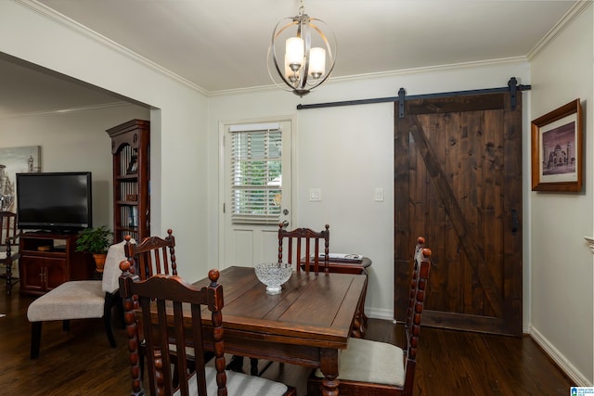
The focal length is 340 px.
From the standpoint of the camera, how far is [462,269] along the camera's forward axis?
3133 millimetres

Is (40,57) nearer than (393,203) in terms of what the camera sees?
Yes

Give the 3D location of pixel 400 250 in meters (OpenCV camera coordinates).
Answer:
(1.01, 0.52, 3.29)

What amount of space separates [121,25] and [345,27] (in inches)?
63.7

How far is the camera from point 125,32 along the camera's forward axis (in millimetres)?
2531

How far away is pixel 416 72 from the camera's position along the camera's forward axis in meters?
3.27

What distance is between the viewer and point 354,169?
11.4 ft

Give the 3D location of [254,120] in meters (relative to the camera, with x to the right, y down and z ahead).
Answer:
(-0.48, -0.89, 3.84)

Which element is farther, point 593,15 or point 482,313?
point 482,313

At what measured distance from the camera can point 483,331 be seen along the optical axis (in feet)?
9.96

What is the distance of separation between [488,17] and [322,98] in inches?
64.9

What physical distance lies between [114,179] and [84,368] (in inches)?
83.2

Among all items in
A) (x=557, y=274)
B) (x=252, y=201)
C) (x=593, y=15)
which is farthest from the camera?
(x=252, y=201)

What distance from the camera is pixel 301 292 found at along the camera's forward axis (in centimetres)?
186

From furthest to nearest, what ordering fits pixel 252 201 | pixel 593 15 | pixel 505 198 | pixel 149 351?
1. pixel 252 201
2. pixel 505 198
3. pixel 593 15
4. pixel 149 351

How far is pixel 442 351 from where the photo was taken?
106 inches

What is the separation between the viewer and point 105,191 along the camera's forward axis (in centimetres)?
465

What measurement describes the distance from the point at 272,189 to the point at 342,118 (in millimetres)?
1092

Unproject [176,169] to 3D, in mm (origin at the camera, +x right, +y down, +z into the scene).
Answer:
(-1243, -297, 3486)

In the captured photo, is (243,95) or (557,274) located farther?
(243,95)

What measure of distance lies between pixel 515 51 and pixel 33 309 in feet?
14.3

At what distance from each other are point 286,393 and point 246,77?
2988 millimetres

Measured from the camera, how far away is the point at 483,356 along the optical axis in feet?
8.50
